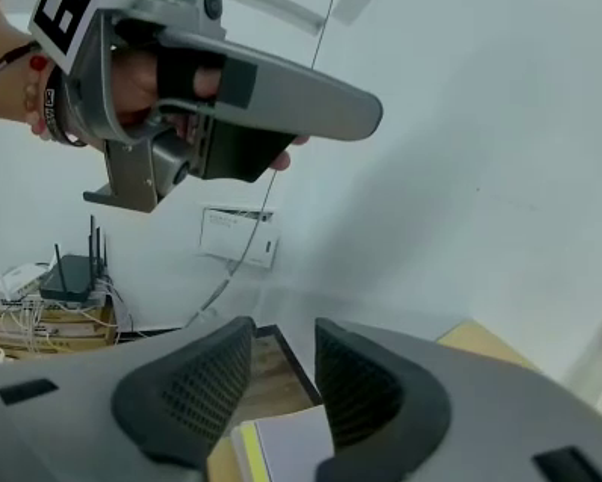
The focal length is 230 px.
between the spot at 344,304 and the spot at 253,56 which is further from camera
Answer: spot at 344,304
What's the range from the camera to the spot at 263,330 in millimetres?
Answer: 1174
distance from camera to the spot at 133,173 in millimetres?
Answer: 119
What depth does the camera see the spot at 291,112 at in millimetres?
Answer: 102
